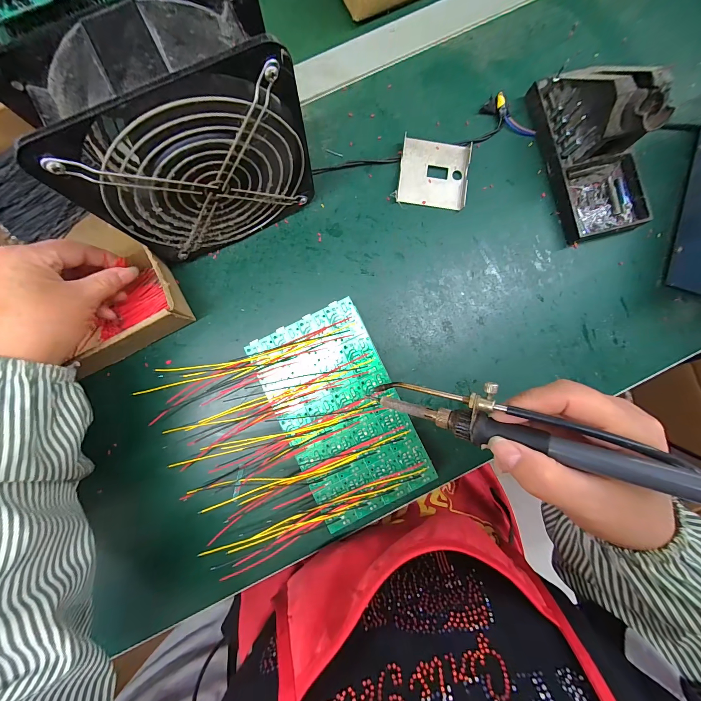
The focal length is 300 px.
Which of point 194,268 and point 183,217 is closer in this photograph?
point 183,217

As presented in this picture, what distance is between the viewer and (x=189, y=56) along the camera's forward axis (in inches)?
5.94

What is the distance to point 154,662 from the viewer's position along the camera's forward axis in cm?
57.1

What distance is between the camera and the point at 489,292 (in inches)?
11.76

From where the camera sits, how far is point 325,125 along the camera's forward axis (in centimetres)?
30.6

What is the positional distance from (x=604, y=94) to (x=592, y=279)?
0.514 ft

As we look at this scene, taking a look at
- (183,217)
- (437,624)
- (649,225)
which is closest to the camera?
(437,624)

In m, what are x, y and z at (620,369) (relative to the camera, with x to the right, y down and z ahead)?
(0.272, 0.019, 0.299)

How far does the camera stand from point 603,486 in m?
0.15

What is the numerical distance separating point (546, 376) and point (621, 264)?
0.15 metres

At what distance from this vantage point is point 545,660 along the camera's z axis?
6.70 inches

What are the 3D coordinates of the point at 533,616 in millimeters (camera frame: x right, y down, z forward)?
(116, 168, 188)

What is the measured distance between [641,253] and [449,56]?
29.2cm

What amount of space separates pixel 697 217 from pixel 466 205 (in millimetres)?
224

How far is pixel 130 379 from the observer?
0.934ft

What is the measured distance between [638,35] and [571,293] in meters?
0.31

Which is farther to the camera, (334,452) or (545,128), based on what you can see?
(545,128)

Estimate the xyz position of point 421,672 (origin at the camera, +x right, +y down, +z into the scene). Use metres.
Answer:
(0.042, 0.192, 0.177)

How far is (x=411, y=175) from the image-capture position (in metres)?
0.30

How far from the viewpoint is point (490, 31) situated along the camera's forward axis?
1.048ft

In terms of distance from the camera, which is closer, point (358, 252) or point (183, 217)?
point (183, 217)

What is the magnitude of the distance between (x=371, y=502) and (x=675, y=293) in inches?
14.83

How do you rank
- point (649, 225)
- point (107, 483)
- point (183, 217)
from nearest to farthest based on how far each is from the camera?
point (183, 217) → point (107, 483) → point (649, 225)
